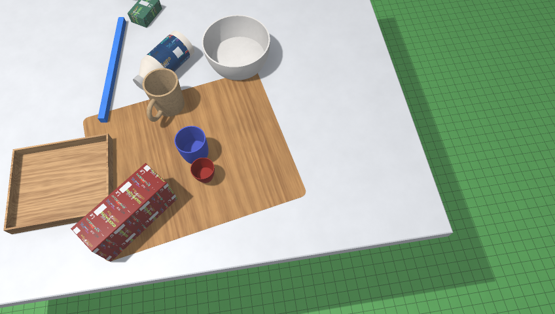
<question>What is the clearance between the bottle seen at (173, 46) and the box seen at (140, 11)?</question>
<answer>97 mm.</answer>
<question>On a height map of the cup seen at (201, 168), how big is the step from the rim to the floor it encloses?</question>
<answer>31 mm.</answer>
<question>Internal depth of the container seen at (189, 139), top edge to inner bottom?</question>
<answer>52 mm.</answer>
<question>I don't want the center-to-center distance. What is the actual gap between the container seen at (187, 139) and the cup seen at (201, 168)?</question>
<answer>6 mm.</answer>
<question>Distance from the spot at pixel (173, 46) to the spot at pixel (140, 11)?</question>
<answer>176 mm.</answer>
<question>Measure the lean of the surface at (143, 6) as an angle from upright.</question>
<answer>90 deg.</answer>
